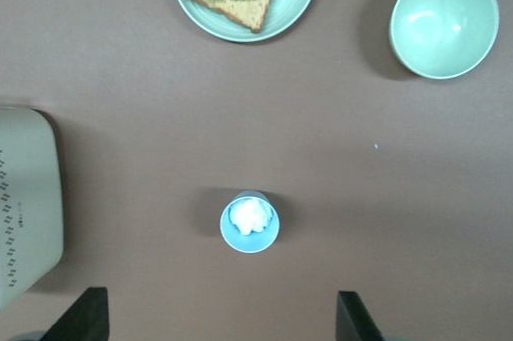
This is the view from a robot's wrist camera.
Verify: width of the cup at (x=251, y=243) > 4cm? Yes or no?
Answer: yes
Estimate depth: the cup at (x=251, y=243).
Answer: 53.4cm
